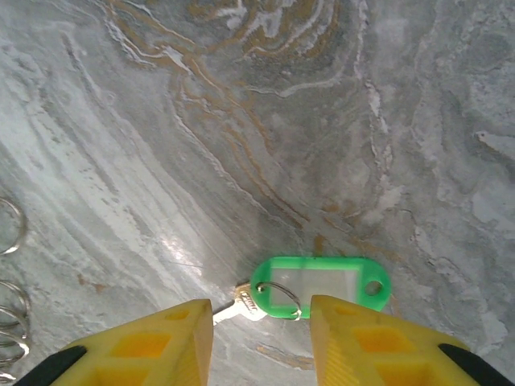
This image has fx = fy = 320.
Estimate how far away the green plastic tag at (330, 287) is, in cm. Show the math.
True size: about 4.9 cm
Endpoints: (251, 287), (390, 287)
Apparent size = 390 - 251 = 139 px
Depth = focal length * true size / apparent size = 320 * 4.9 / 139 = 11.3 cm
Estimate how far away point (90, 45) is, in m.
0.105
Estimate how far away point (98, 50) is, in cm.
10.5
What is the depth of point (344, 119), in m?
0.102
